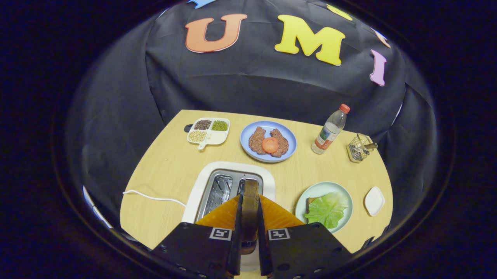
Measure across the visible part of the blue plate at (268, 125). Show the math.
True size ≈ 21.1 cm
Opposite edges: (240, 141), (296, 141)
Apparent size = 296 - 240 = 56 px
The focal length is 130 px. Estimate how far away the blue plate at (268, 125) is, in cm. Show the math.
Depth = focal length · true size / apparent size = 130 · 21.1 / 56 = 49.0 cm
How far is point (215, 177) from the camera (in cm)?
17.9
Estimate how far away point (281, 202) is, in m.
0.295
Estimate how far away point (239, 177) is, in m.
0.184
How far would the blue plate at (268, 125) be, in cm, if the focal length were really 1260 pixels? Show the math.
Depth = focal length · true size / apparent size = 1260 · 21.1 / 56 = 474.8 cm
